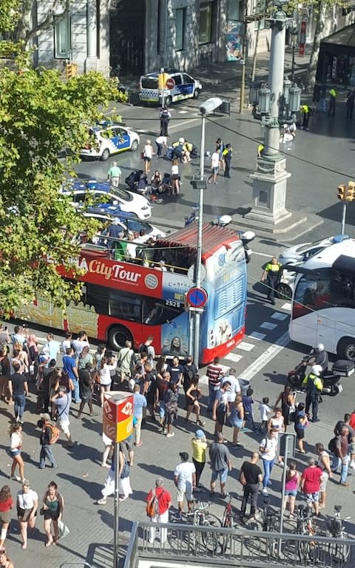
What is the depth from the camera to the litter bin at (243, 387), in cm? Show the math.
Opposite edges: (240, 378), (244, 395)
Physical size parallel to the image plane ≈ 39.8 cm
Size in the image = √((244 - 240)² + (395 - 378)²) = 17 px
Focal length ≈ 980 px
Depth = focal length × physical size / size in the image = 980 × 39.8 / 17 = 2294.4 cm
